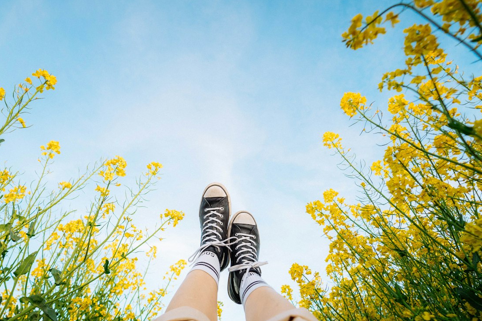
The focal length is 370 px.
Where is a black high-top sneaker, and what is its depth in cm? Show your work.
Position in the image: (242, 252)
Edges: (238, 303), (247, 211)
Apparent span = √((247 − 238)² + (303 − 211)²) = 92 px
Actual span ≈ 25.0 cm
Depth = focal length × actual span ÷ apparent span = 370 × 25.0 ÷ 92 = 100.5 cm
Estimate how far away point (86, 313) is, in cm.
73.9
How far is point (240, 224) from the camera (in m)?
1.05
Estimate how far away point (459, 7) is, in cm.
34.1
